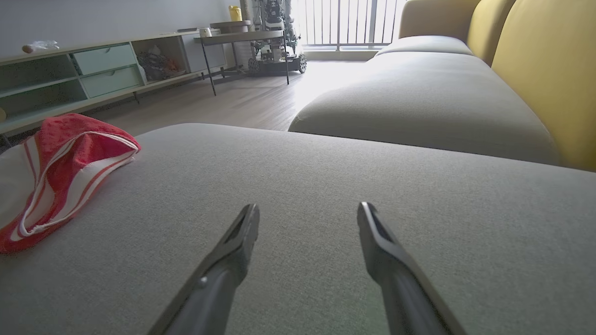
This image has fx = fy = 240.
At what distance from the camera does pixel (540, 37) appear?
A. 246.7 cm
B. 125.8 cm
C. 32.7 cm
D. 64.2 cm
Answer:
D. 64.2 cm
distance from camera to pixel (30, 84)?
A. 158.0 cm
B. 111.5 cm
Answer:
A. 158.0 cm
What distance separates pixel (196, 282) from the camera?
A. 13.2 cm
B. 7.0 cm
C. 25.0 cm
Answer:
B. 7.0 cm
